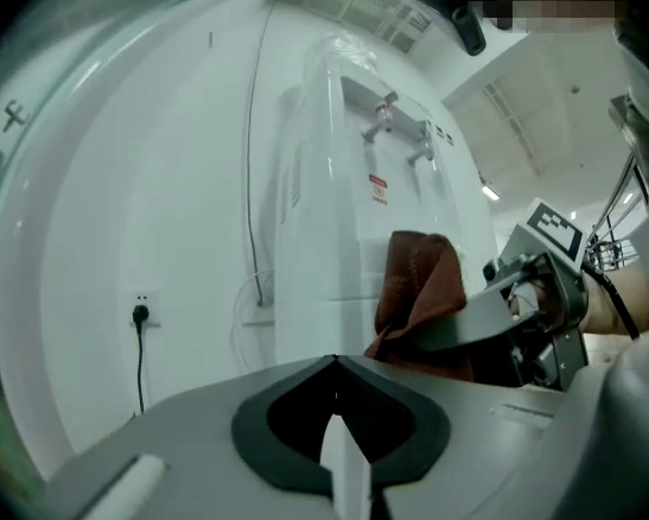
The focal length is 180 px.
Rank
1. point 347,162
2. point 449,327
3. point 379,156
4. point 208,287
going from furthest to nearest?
1. point 208,287
2. point 379,156
3. point 347,162
4. point 449,327

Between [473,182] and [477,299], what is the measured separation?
147.8cm

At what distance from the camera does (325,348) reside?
15.3cm

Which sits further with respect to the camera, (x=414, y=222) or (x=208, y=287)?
(x=208, y=287)

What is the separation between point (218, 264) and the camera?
0.384 meters

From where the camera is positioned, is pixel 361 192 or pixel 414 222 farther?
pixel 414 222

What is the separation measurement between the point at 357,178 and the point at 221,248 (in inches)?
13.35

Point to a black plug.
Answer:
[139,317]

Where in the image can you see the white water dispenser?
(347, 205)

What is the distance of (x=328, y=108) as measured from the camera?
209mm

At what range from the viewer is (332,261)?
15.5 centimetres

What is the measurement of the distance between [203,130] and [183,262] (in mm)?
393

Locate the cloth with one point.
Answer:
(425, 289)

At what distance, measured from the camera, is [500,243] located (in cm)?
409.4

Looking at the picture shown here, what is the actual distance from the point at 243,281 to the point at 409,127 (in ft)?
1.603

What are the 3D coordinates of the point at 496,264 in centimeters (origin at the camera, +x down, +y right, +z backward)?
(0.2, 17.5, -13.9)

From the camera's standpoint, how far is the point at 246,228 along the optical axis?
420 mm

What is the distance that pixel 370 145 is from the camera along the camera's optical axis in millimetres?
253

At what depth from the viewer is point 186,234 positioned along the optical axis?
36.6 centimetres

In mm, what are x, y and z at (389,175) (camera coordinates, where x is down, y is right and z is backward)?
(-135, 101, -258)
